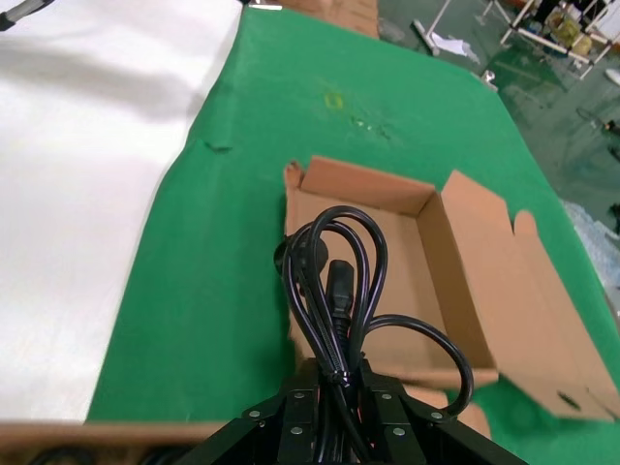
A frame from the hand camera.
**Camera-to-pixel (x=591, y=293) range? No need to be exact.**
551 millimeters

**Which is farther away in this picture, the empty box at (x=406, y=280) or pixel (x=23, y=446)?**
the empty box at (x=406, y=280)

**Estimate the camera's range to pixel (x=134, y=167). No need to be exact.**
432 millimeters

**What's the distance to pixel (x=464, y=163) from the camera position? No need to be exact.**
662 millimeters

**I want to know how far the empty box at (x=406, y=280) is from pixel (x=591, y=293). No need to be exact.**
312 millimeters

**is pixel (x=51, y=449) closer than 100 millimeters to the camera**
no

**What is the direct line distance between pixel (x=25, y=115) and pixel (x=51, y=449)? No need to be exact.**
361 millimeters

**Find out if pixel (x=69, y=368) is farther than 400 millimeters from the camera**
no

